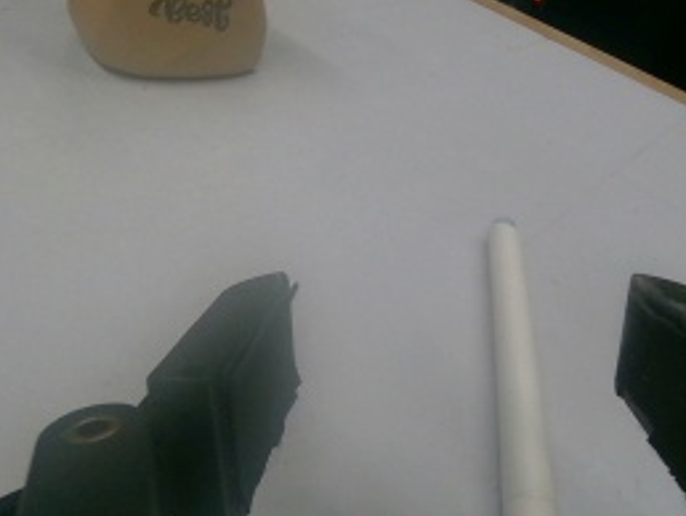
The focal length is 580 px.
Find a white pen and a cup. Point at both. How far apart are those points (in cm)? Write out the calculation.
White pen: pixel (519, 408), depth: about 15.9 cm
Cup: pixel (168, 22), depth: about 24.2 cm
Offset across the image: about 19.7 cm
Depth offset = 24.2 - 15.9 = 8.3 cm
Total distance = sqrt(offset across the image^2 + depth offset^2) = sqrt(19.7^2 + 8.3^2) = 21.4 cm
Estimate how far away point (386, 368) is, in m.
0.17
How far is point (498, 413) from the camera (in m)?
0.16
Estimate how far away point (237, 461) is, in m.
0.07
